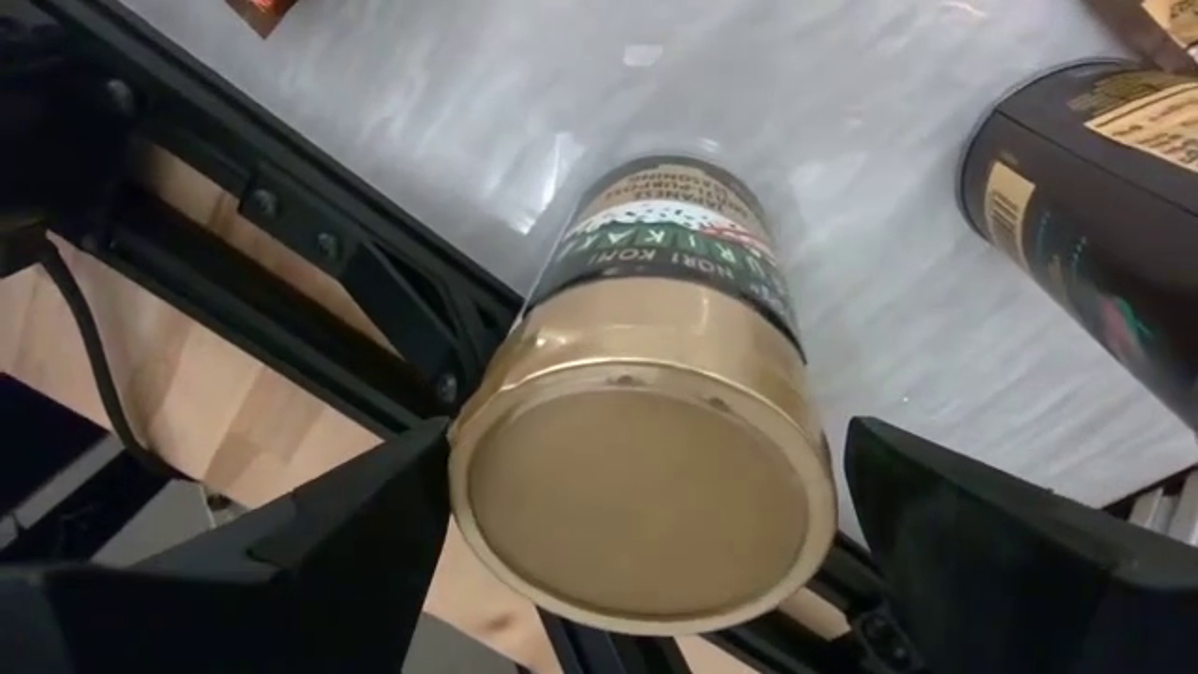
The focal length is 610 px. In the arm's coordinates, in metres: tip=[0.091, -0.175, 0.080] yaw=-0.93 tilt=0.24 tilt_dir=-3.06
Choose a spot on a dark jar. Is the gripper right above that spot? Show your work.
Dark jar: pixel (1095, 188)
Going straight down, the gripper lands at: (659, 447)
Error right in the picture ≈ 0.076 m
Error up in the picture ≈ 0.040 m
Picture right, in the arm's axes = (cos(yaw), sin(yaw)) = (cos(-0.93), sin(-0.93)) = (0.598, -0.802)
Picture up, in the arm's axes = (-sin(yaw), cos(yaw)) = (0.802, 0.598)
Move = error right × picture right + error up × picture up = 0.076 × (0.598, -0.802) + 0.040 × (0.802, 0.598) = (0.078, -0.037) m
Goal = tip + move = (0.091, -0.175) + (0.078, -0.037) = (0.169, -0.212) m
Distance to move = √(0.078² + (-0.037)²) = 0.086 m
Lined up (within 0.02 m)? 0.086 ≥ 0.02, so no
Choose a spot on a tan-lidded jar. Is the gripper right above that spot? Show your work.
Tan-lidded jar: pixel (646, 476)
Going straight down, the gripper lands at: (659, 447)
Error right in the picture ≈ -0.001 m
Error up in the picture ≈ 0.009 m (measured in the arm's xy plane; from this camera angle, the point appears below the landing spot)
Picture right, in the arm's axes = (cos(yaw), sin(yaw)) = (cos(-0.93), sin(-0.93)) = (0.598, -0.802)
Picture up, in the arm's axes = (-sin(yaw), cos(yaw)) = (0.802, 0.598)
Move = error right × picture right + error up × picture up = -0.001 × (0.598, -0.802) + 0.009 × (0.802, 0.598) = (0.007, 0.006) m
Goal = tip + move = (0.091, -0.175) + (0.007, 0.006) = (0.098, -0.169) m
Distance to move = √(0.007² + 0.006²) = 0.009 m
Lined up (within 0.02 m)? 0.009 < 0.02, so yes
